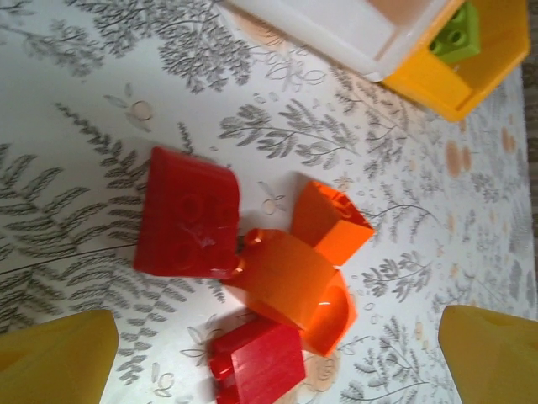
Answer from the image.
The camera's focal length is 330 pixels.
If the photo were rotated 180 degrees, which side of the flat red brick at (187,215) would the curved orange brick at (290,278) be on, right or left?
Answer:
Left
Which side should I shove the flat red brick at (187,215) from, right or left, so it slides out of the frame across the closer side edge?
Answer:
Right
